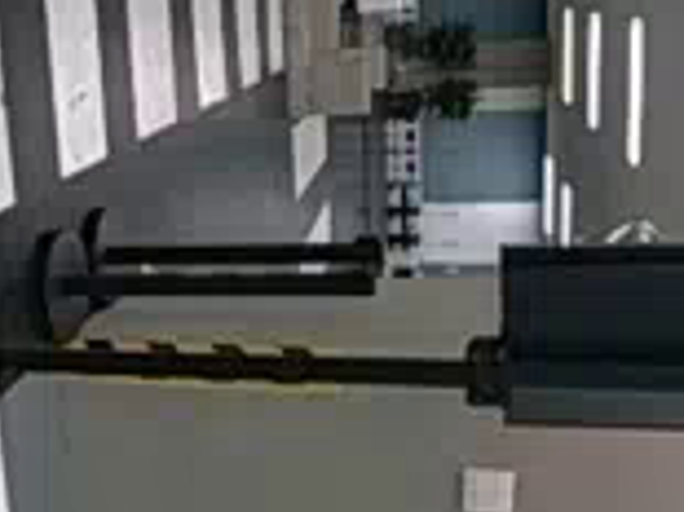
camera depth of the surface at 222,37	4.69 m.
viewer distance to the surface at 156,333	2.76 m.
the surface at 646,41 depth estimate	7.70 m.
